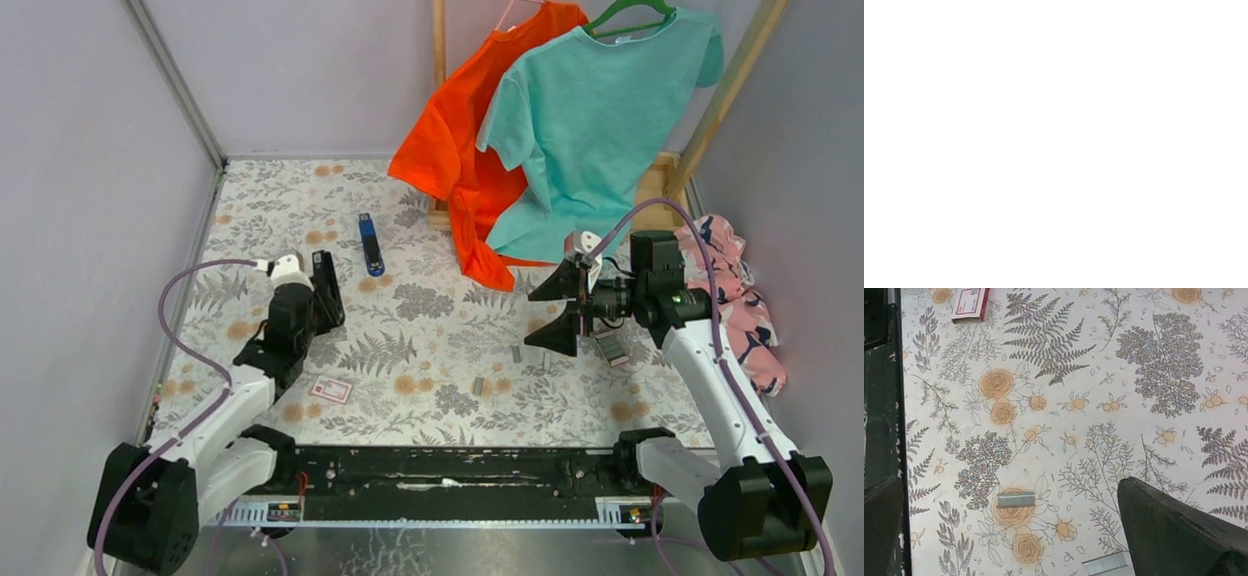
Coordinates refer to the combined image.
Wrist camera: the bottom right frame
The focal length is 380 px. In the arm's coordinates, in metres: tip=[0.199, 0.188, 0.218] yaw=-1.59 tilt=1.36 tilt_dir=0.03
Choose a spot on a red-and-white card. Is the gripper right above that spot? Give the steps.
Red-and-white card: pixel (969, 296)
Where the gripper would land: (1066, 568)
Offset right in the image ≈ -0.101 m
Offset up in the image ≈ 0.336 m
Image right, in the arm's axes = (cos(yaw), sin(yaw)) = (cos(-1.59), sin(-1.59)) = (-0.019, -1.000)
Image up, in the arm's axes = (-sin(yaw), cos(yaw)) = (1.000, -0.019)
Move = offset right × image right + offset up × image up = -0.101 × (-0.019, -1.000) + 0.336 × (1.000, -0.019) = (0.338, 0.095) m
Goal = tip + move = (0.199, 0.188) + (0.338, 0.095) = (0.537, 0.283) m
Distance to move = √(0.338² + 0.095²) = 0.351 m
Lined up (within 0.02 m)? 0.351 ≥ 0.02, so no
